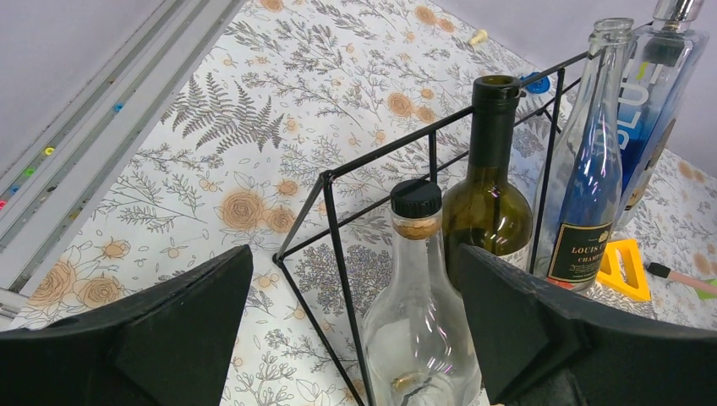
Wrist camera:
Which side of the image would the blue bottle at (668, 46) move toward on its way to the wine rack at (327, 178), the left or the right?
Left

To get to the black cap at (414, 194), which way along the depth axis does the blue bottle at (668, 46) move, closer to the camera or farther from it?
Closer

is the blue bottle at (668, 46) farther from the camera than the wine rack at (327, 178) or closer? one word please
Farther

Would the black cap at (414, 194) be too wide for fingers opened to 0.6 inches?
Yep

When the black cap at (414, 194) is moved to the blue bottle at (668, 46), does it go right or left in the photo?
Right

